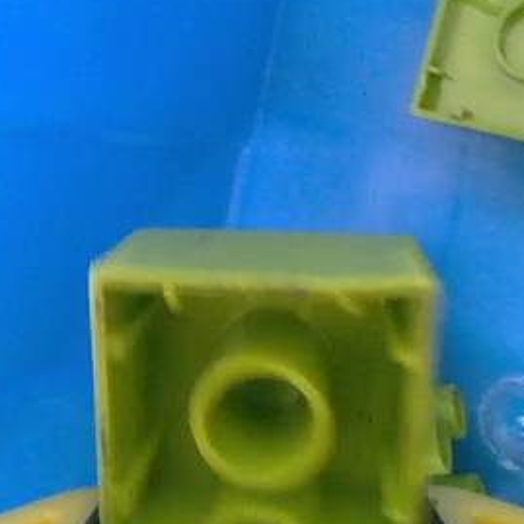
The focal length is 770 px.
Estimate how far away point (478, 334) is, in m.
0.14
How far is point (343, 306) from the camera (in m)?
0.08
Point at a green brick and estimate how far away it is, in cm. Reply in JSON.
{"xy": [271, 410], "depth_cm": 8.4}
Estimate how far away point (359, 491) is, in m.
0.08
